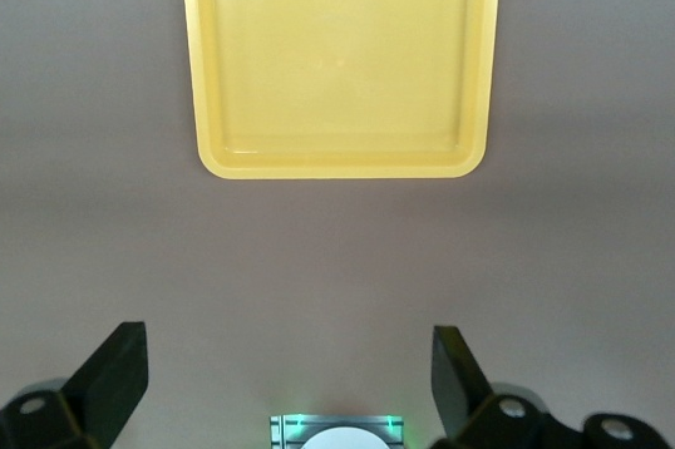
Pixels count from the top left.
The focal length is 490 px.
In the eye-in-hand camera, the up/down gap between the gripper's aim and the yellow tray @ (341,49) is 138 mm up.
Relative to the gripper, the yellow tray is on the right.
